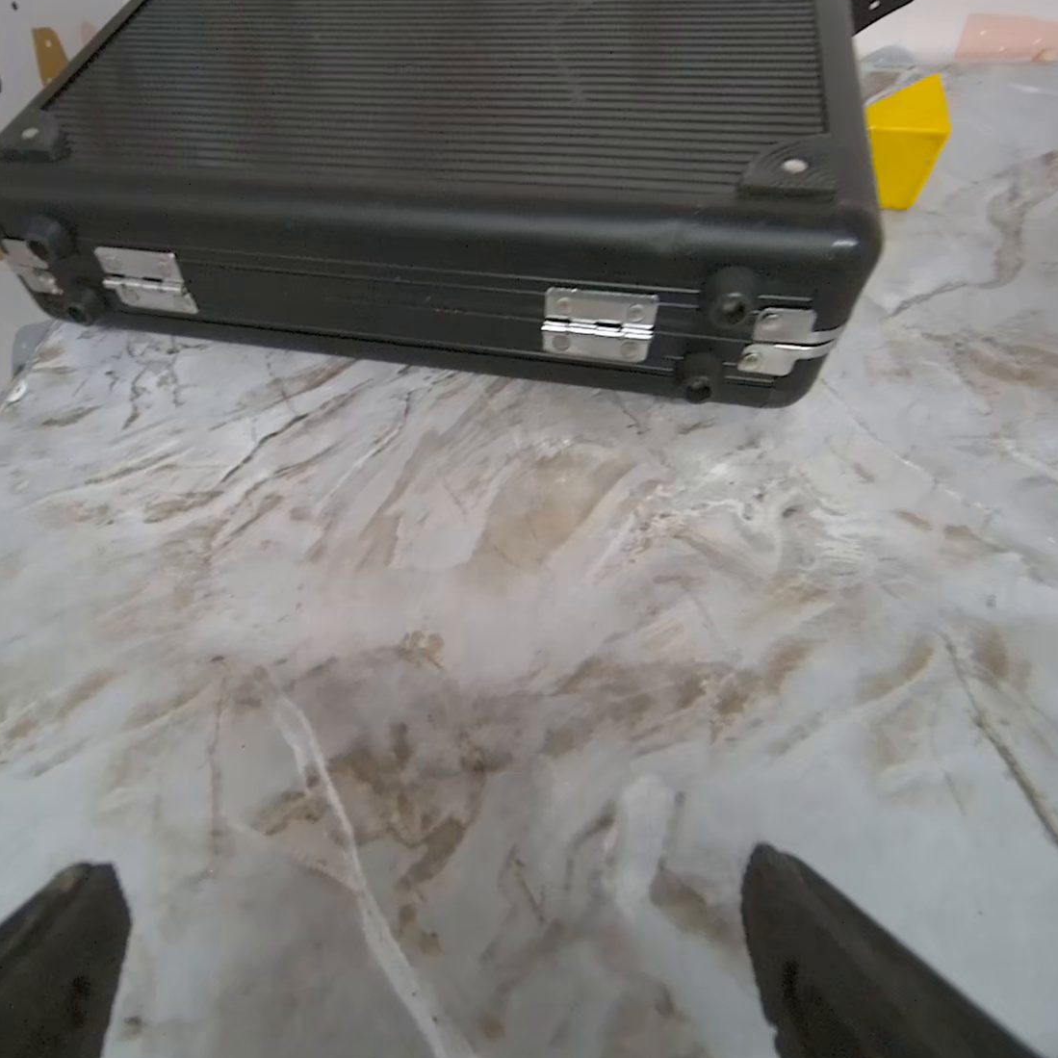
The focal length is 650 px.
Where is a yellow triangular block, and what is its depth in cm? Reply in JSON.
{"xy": [910, 121], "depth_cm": 24.1}
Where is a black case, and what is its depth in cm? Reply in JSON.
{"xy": [492, 149], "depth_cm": 20.3}
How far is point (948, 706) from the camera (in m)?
0.163
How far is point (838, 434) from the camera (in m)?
0.208
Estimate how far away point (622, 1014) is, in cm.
13.8
